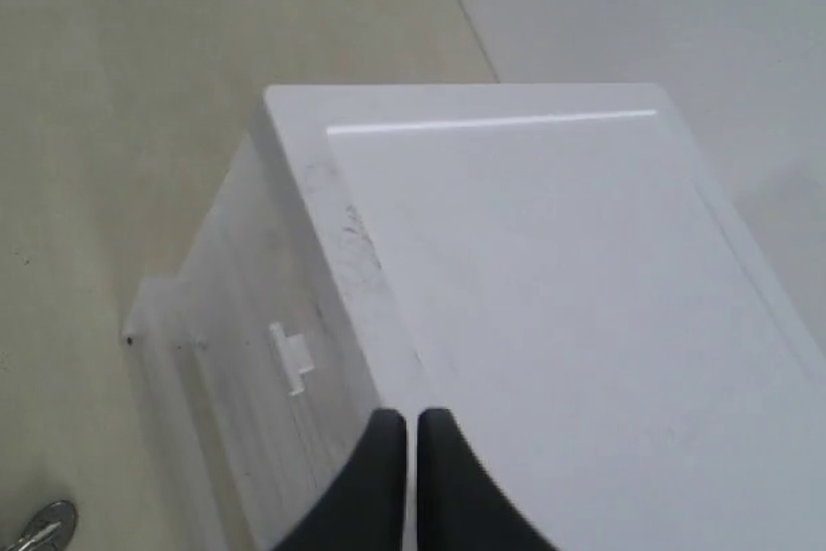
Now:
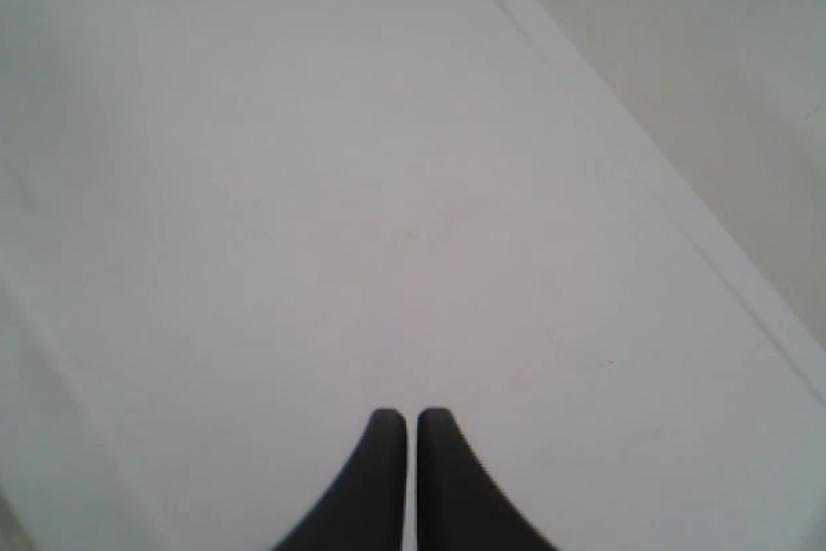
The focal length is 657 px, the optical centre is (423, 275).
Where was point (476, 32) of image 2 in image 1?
[741, 260]
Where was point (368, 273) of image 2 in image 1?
[669, 440]
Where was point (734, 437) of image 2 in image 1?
out of view
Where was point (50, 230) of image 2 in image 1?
[502, 367]
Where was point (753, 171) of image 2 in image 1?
out of view
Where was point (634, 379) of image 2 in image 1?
out of view
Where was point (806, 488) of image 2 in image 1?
out of view
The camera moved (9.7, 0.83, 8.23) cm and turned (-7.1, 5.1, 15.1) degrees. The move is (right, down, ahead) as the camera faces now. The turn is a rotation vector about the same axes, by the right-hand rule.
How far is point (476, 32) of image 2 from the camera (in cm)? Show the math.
Match in image 1: (741, 260)
Lens distortion: small
Without the rotation = (741, 260) rotated by (7.1, -5.1, -15.1) degrees = (652, 107)
Parallax in x = 652 - 476 = 176 px
Pixels from centre = 652 - 423 = 229 px
Depth = (focal length × move right - pixels from centre × move ahead) / parallax = (657 × 9.7 - 229 × 8.23) / 176 = (6372.9 - 1884.67) / 176 = 4488.23 / 176 = 25.5 cm
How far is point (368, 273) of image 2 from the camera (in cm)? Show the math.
Match in image 1: (669, 440)
Lens distortion: small
Without the rotation = (669, 440) rotated by (7.1, -5.1, -15.1) degrees = (623, 294)
Parallax in x = 623 - 368 = 255 px
Pixels from centre = 623 - 423 = 200 px
Depth = (focal length × move right - pixels from centre × move ahead) / parallax = (657 × 9.7 - 200 × 8.23) / 255 = (6372.9 - 1646) / 255 = 4726.9 / 255 = 18.5 cm
